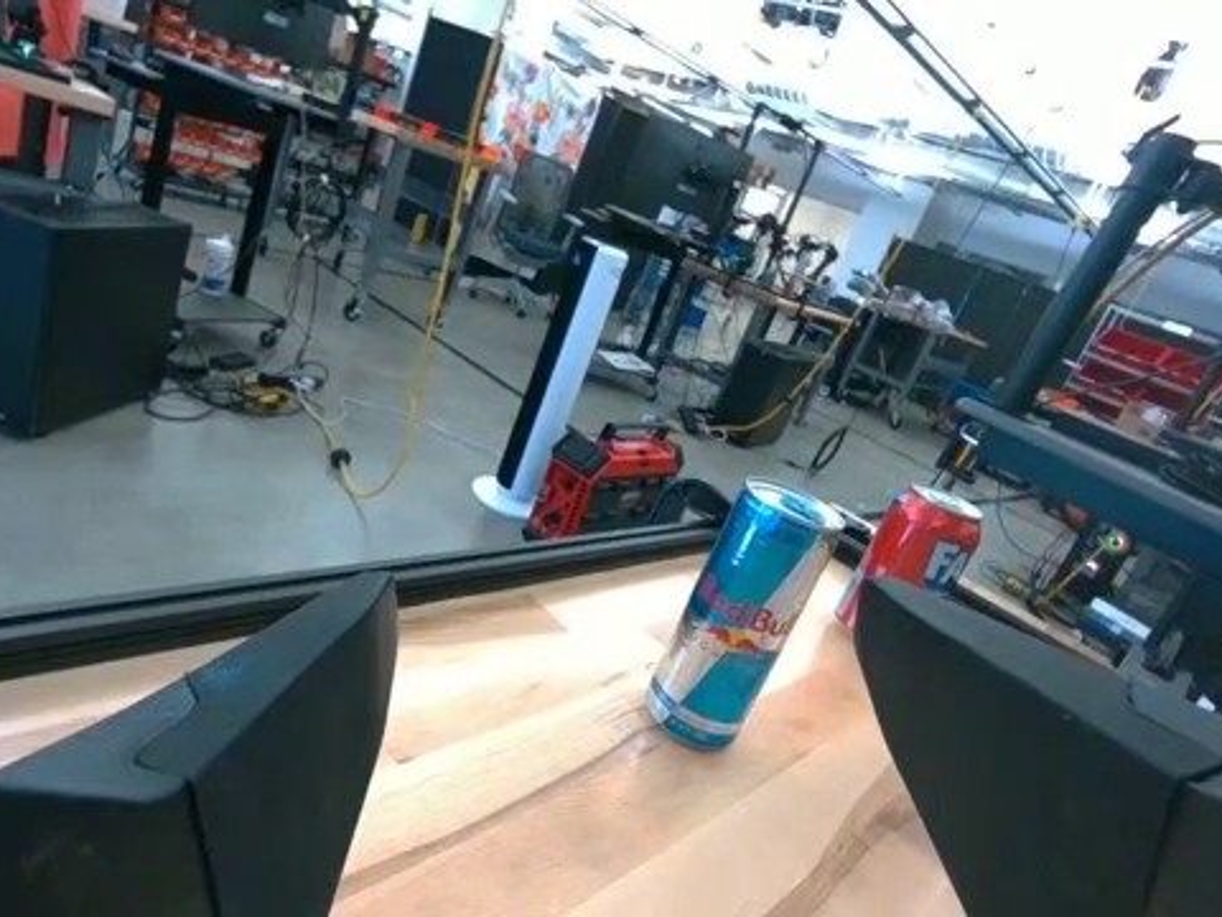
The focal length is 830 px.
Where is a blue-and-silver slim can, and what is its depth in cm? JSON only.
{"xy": [782, 531], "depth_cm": 37.9}
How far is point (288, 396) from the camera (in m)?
2.879
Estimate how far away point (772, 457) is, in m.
4.238
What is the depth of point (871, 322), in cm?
470.2
